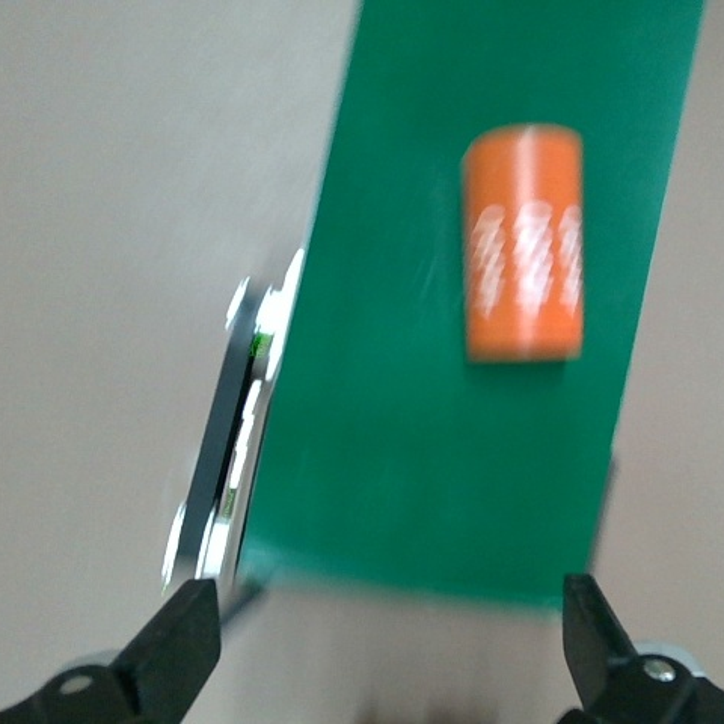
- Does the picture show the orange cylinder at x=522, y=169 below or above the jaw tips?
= above
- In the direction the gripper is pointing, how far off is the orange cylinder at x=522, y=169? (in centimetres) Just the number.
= 7.3
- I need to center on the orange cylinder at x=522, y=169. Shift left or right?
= right
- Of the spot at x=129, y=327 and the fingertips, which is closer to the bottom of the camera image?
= the fingertips
